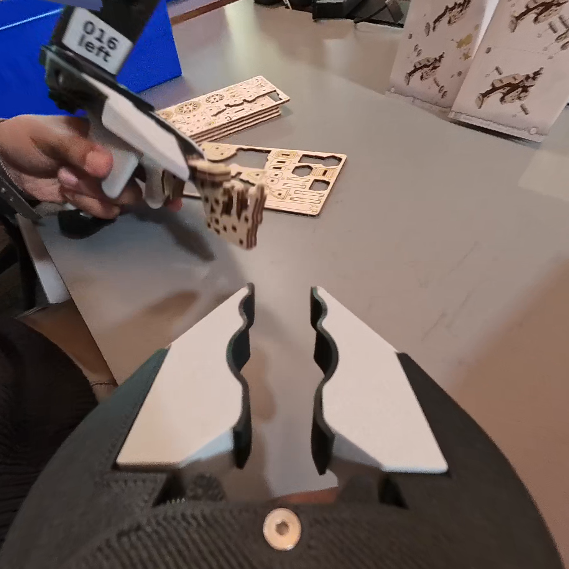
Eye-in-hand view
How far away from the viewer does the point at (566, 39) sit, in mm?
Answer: 261 mm
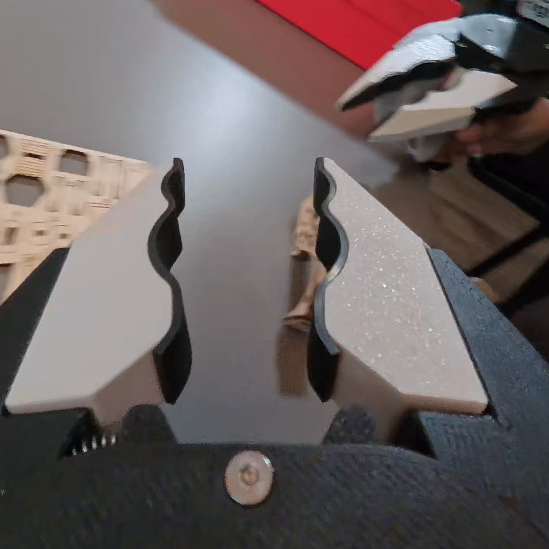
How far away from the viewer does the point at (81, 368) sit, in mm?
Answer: 69 mm
